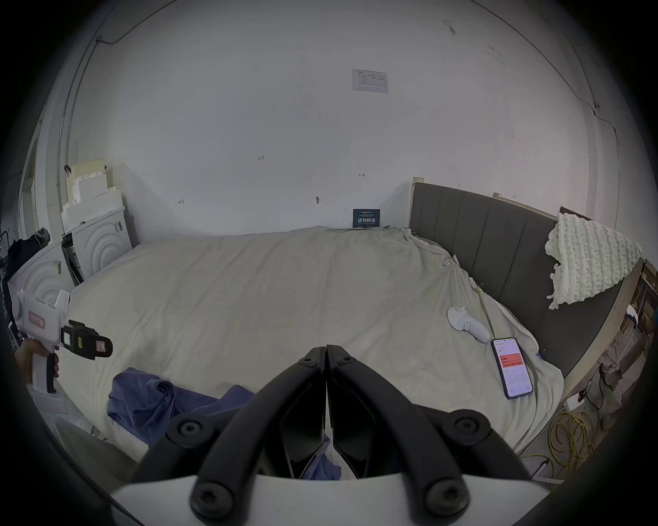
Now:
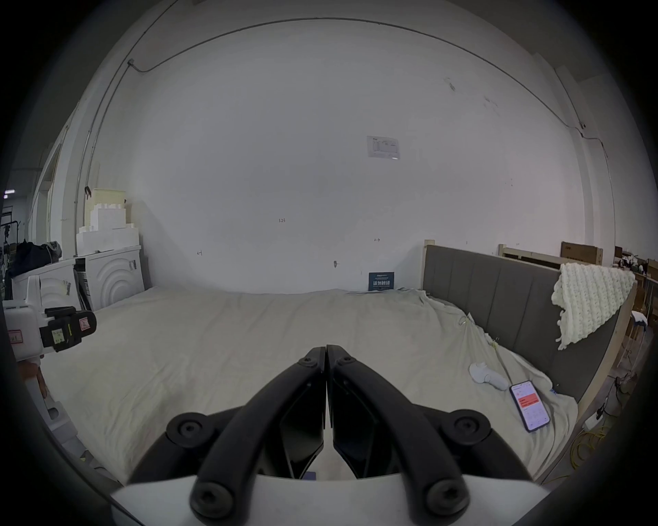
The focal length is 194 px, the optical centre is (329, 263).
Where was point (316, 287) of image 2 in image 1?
[298, 225]
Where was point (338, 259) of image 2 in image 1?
[320, 195]
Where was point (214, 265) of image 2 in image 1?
[196, 212]
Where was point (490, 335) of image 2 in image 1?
[475, 280]
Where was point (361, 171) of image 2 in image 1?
[344, 104]
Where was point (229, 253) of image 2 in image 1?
[209, 198]
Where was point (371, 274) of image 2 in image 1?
[356, 211]
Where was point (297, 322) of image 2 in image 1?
[273, 258]
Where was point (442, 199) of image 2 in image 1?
[434, 138]
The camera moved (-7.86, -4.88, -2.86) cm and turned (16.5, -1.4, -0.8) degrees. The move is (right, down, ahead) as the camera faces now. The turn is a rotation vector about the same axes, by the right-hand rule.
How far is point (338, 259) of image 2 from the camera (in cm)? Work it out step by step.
Match in image 1: (320, 195)
Lens distortion: small
Corrected for the turn = (320, 195) rotated by (-16.5, 1.4, 0.8) degrees = (326, 253)
Parallax in x = 326 − 338 = -12 px
Pixels from centre = 326 − 329 = -3 px
Depth = (focal length × move right − pixels from centre × move ahead) / parallax = (194 × (-7.86) − (-3) × (-2.86)) / (-12) = (-1524.84 − 8.58) / (-12) = -1533.42 / (-12) = 127.8 cm
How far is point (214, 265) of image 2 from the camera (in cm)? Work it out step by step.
Match in image 1: (196, 212)
Lens distortion: too large to triangulate
Depth ≈ 123.7 cm
